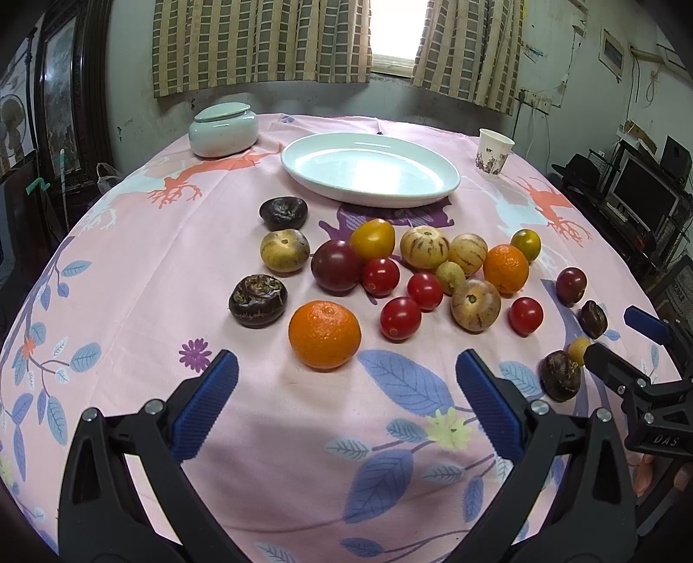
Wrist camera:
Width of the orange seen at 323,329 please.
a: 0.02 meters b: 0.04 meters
b: 0.04 meters
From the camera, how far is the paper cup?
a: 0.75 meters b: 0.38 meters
b: 0.38 meters
